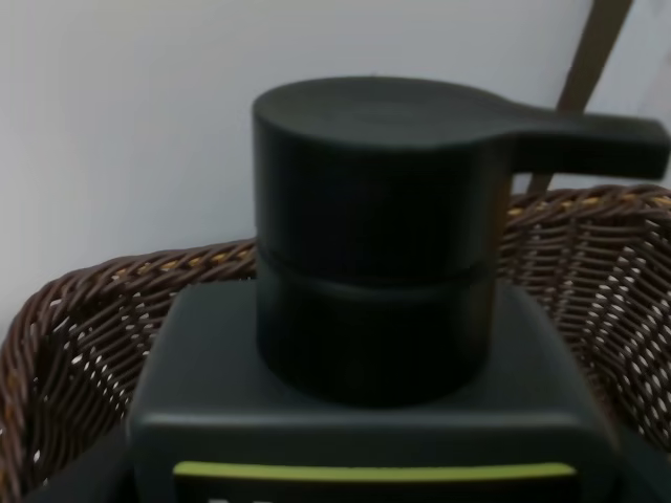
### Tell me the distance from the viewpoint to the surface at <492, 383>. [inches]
3.1

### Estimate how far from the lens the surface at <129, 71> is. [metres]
0.264

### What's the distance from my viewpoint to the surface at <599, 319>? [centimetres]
32.0

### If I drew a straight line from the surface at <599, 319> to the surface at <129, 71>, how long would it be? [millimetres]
248

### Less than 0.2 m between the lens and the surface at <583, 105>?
No.

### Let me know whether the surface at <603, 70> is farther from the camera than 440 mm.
No.

